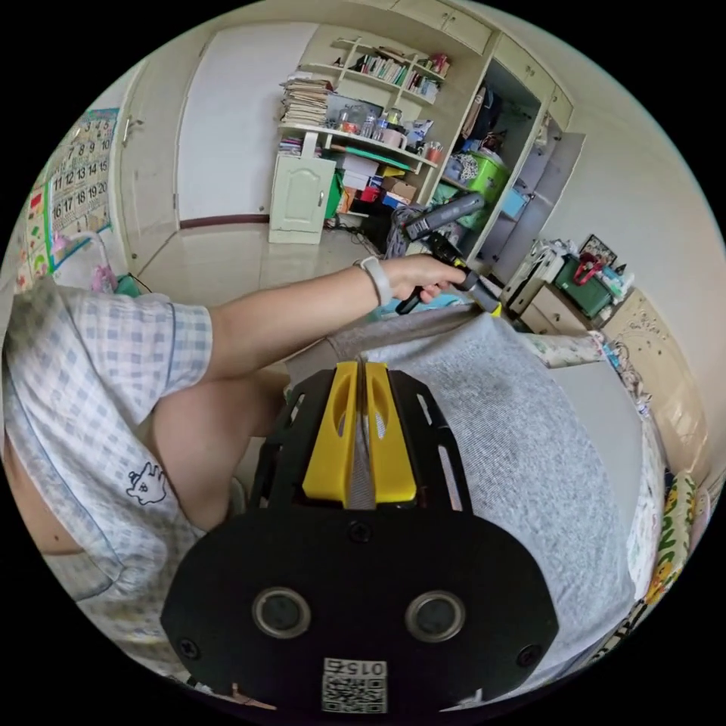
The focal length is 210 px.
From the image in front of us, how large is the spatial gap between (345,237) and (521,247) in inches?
73.78

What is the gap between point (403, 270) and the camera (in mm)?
255

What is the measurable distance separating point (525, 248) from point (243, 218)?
285.9 centimetres

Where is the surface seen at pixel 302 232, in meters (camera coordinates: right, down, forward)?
(-0.445, -1.029, 1.401)

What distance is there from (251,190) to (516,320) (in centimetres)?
264.2

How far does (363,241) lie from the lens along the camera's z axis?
1775 mm

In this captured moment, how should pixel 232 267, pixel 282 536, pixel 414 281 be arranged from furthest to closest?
pixel 232 267 > pixel 414 281 > pixel 282 536

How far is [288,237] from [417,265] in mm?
1556

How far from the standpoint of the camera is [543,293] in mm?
1261

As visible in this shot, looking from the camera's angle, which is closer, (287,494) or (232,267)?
(287,494)

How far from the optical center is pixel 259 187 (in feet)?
4.495

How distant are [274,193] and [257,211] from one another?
0.671 m

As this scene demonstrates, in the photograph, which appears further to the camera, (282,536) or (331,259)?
(331,259)

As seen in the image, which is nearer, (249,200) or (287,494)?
(287,494)

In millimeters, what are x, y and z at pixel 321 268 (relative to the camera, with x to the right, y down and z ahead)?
(-260, -662, 1325)

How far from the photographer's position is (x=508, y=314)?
1664 mm

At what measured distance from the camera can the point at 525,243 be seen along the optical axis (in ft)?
5.375

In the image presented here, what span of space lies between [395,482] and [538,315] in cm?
196.0

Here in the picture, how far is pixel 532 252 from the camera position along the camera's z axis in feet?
4.266

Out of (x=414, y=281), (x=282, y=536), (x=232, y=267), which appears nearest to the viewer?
(x=282, y=536)

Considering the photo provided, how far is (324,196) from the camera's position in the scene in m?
1.217

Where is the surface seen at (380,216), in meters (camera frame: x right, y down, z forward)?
(0.172, -1.305, 1.573)

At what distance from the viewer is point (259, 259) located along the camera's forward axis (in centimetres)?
123.4
